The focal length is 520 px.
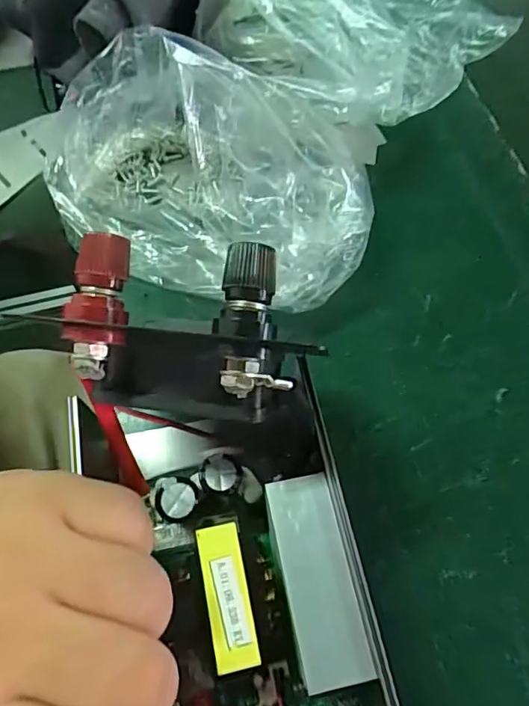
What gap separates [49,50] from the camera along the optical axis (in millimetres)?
343

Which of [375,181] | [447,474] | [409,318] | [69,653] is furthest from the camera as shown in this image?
[375,181]

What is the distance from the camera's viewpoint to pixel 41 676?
0.137 metres

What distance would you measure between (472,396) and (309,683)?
0.166 meters

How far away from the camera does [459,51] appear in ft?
1.179

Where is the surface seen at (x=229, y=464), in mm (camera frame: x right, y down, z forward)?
(-15, 46, 213)

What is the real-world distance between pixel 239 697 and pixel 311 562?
7.3 centimetres

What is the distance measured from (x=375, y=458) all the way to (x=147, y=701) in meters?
0.155

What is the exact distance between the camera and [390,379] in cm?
27.7

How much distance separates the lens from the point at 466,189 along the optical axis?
0.331 meters

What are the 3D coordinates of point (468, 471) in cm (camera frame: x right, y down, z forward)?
(10.2, 5.9, 25.7)

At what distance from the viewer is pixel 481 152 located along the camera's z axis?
34.4 centimetres

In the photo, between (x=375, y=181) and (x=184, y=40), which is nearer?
(x=184, y=40)

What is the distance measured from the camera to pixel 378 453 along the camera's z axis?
261 millimetres

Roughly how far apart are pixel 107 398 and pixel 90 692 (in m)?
0.083

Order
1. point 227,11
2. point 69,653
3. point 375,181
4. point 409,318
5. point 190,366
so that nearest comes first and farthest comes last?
point 69,653 → point 190,366 → point 409,318 → point 375,181 → point 227,11

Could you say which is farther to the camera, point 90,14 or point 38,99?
point 38,99

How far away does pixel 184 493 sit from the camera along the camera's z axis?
0.203 m

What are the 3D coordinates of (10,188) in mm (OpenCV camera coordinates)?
(-154, -99, 313)

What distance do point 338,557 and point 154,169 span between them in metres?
0.255

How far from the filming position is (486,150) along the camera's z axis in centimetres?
34.6

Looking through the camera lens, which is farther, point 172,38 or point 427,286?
point 427,286

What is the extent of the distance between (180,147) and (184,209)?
51 millimetres
